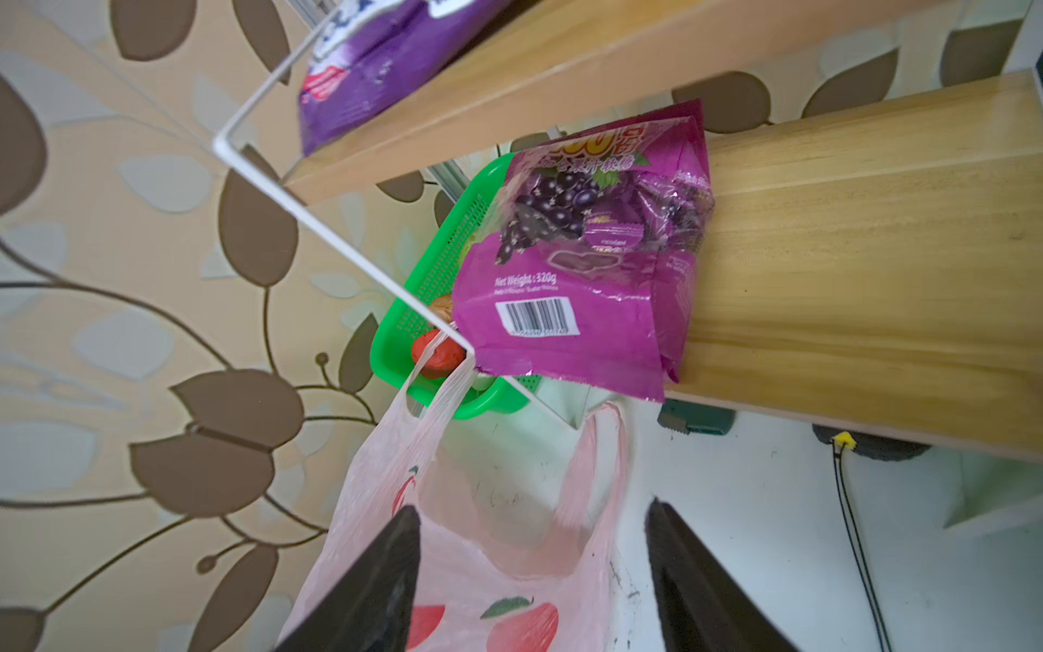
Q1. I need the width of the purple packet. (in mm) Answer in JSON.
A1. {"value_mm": 129}

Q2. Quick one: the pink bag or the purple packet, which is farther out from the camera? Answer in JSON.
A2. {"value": "pink bag"}

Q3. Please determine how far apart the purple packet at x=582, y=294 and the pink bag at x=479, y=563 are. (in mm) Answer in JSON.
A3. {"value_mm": 215}

